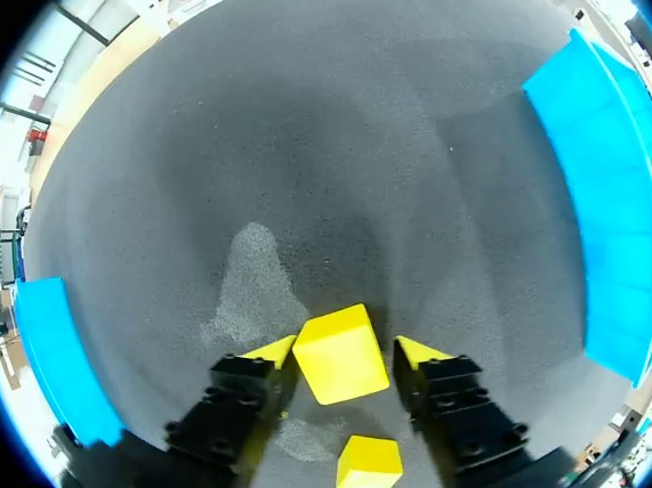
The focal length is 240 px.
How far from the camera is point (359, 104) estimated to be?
10.8cm

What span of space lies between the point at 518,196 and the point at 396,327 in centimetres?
10.1

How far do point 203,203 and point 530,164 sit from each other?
0.623ft

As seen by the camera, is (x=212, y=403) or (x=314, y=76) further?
(x=314, y=76)

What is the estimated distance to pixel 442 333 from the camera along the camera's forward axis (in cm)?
10.6

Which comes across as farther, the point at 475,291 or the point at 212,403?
the point at 475,291

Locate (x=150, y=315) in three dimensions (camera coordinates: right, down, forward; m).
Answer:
(-0.116, 0.045, 0.121)

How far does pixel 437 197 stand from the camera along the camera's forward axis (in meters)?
0.106

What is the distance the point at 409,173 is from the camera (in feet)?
0.351

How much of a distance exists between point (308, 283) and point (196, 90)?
0.141 metres

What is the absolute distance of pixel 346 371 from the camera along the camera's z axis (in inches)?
3.14

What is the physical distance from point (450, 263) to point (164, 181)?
0.166 metres

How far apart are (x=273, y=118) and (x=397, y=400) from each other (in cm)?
16.7

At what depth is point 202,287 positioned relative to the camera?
0.117 metres

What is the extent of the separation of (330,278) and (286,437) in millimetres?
110

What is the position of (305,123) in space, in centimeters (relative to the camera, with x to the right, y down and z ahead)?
(-1.1, -6.1, 11.1)

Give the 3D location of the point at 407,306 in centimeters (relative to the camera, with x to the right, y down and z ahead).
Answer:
(3.8, 3.0, 10.8)

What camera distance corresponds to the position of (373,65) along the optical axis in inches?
4.22

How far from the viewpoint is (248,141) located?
11.3cm

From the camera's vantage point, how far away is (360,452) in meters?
0.098

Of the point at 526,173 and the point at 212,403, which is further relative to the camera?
the point at 526,173
